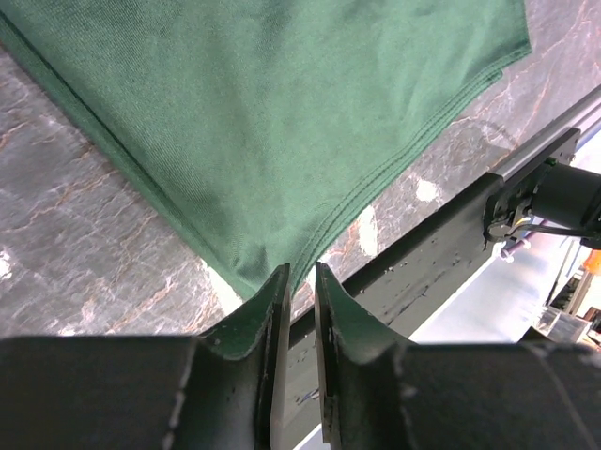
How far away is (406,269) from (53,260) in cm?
24.8

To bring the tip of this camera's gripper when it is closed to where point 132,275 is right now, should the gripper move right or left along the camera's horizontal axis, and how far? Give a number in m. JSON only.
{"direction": "left", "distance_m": 0.068}

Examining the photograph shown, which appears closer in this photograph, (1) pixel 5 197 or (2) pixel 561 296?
(1) pixel 5 197

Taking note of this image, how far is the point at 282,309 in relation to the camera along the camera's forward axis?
0.331 ft

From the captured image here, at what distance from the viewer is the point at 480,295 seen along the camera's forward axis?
1.569 feet

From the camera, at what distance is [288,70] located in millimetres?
155

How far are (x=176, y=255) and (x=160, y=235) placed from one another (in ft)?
0.04

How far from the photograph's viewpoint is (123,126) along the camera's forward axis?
121 mm

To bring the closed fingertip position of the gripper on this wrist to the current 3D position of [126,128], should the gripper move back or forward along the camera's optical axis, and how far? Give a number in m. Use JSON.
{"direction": "back", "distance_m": 0.028}

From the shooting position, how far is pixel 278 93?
0.512 feet

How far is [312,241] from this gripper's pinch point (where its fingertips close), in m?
0.06

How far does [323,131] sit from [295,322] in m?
0.13

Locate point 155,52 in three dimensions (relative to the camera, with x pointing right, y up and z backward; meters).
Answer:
(-0.049, 0.057, -0.118)

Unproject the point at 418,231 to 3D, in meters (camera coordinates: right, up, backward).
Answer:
(0.092, -0.004, -0.300)

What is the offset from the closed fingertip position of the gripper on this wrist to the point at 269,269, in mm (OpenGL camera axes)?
(-18, -4, -43)

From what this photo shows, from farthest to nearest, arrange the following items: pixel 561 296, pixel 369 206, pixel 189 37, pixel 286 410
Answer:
1. pixel 561 296
2. pixel 286 410
3. pixel 369 206
4. pixel 189 37

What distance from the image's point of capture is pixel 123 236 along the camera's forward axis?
0.14 m

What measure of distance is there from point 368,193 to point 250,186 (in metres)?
0.08

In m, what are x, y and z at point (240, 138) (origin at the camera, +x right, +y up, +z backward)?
(-0.027, 0.037, -0.153)

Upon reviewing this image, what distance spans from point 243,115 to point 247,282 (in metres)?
0.08

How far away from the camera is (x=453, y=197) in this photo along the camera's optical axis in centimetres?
30.6

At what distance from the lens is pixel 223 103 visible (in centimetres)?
14.1

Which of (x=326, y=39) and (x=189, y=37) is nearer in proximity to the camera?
(x=189, y=37)

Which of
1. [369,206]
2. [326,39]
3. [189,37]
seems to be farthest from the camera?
[369,206]

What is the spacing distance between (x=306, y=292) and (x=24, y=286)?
0.470 ft

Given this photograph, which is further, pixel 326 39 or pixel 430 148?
pixel 430 148

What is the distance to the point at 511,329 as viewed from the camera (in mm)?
721
